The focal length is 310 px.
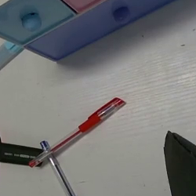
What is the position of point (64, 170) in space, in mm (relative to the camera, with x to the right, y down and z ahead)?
(-44, 96, 403)

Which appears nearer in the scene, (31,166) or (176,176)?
(176,176)

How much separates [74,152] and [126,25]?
0.584 feet

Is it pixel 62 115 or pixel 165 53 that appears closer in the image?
pixel 165 53

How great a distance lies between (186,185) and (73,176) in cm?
29.7

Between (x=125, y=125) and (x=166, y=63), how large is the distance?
3.58 inches

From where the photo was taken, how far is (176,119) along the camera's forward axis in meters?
0.359

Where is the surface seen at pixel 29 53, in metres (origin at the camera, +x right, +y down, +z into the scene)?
(-0.100, -0.064, 0.448)

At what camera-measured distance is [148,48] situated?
38.4 centimetres

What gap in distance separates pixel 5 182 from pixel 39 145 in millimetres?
76

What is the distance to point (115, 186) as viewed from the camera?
14.79 inches

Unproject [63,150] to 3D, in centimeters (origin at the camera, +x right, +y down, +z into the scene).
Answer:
(-4.7, 7.0, 40.8)

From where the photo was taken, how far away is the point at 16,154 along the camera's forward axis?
1.365ft

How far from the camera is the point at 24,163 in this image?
1.363 ft

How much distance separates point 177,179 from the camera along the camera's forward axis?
0.416 feet

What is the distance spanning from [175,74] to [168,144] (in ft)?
0.764

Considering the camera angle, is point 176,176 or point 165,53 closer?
point 176,176

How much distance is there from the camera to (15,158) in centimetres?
41.7

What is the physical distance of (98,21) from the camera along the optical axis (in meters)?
0.365

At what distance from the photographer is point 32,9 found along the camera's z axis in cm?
29.6

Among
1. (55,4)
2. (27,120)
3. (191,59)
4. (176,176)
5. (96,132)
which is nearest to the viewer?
(176,176)

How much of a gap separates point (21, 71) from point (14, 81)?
0.019 meters

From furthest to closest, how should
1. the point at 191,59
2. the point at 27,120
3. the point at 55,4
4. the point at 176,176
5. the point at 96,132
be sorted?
the point at 27,120 > the point at 96,132 > the point at 191,59 > the point at 55,4 > the point at 176,176
